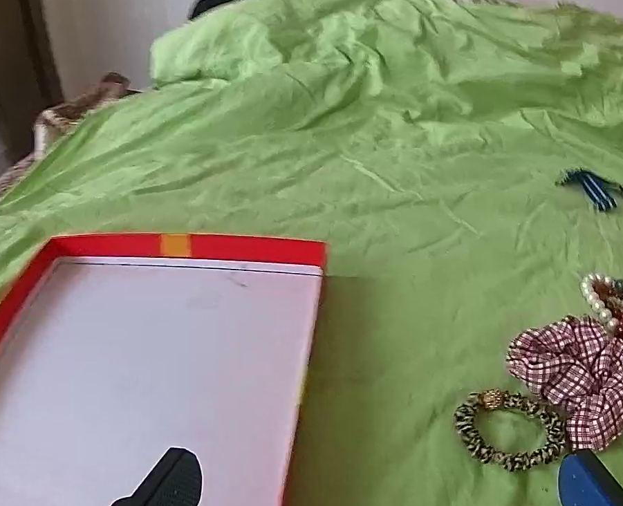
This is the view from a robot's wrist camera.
Q1. Report the point-to-point distance between point (124, 489) and point (162, 94).
A) 57.1cm B) 211.5cm C) 109.9cm
A1. A

Q2. Would you say point (124, 489) sits under 33cm away from the camera?
A) Yes B) No
A2. A

Q3. Say the depth of point (393, 2).
A) 111.0cm B) 54.9cm
A3. B

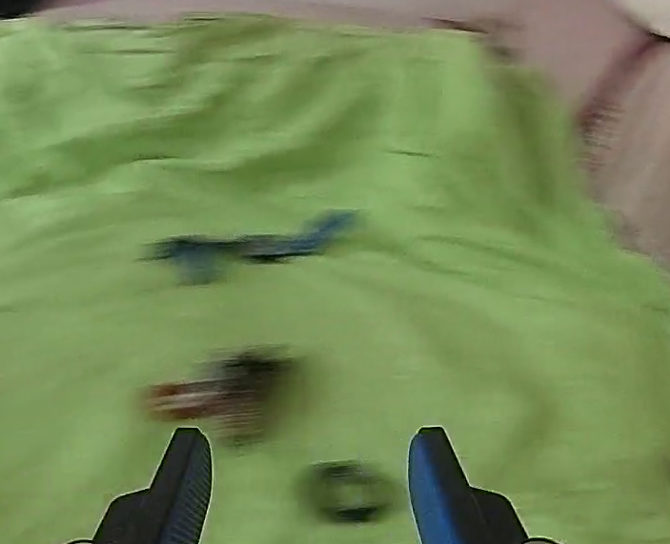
Q4. Report the point-to-point distance between point (137, 129) and point (21, 410).
A) 35.4cm B) 61.5cm
A4. A

Q5. Would you say point (137, 129) sits under 100cm away from the camera?
A) Yes B) No
A5. A

Q6. Say the depth of point (476, 408).
A) 46.9cm B) 32.0cm
A6. A

